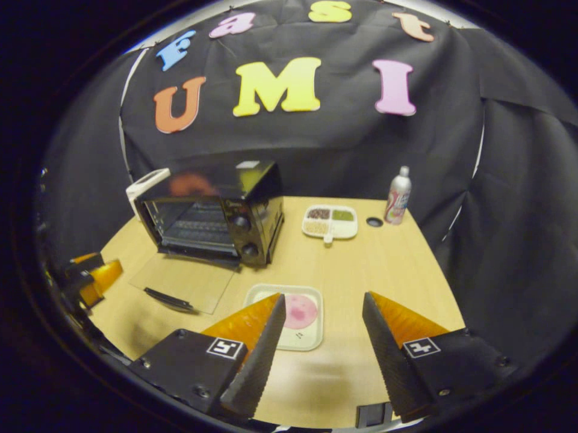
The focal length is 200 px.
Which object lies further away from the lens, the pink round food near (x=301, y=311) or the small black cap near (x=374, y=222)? The small black cap, by depth.
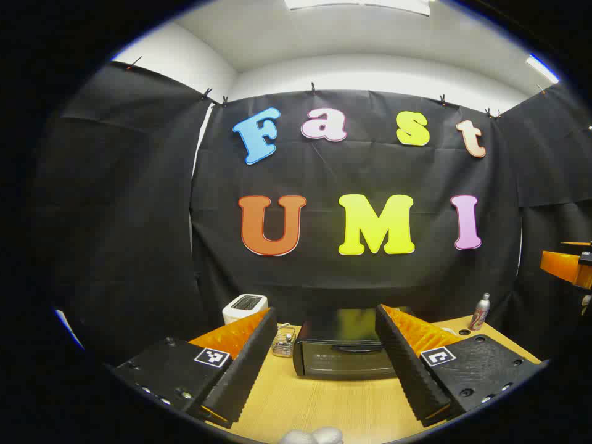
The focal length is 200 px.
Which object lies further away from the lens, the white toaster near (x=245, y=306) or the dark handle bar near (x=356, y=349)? The white toaster, by depth.
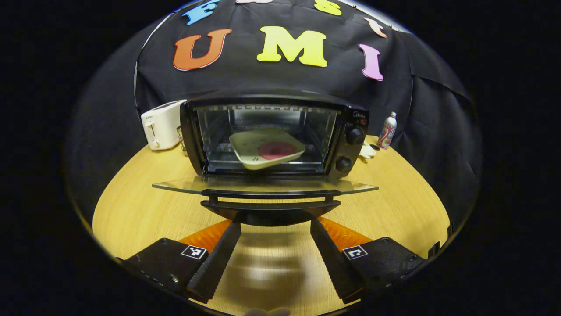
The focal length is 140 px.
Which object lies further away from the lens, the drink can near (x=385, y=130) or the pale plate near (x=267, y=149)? The drink can, by depth.
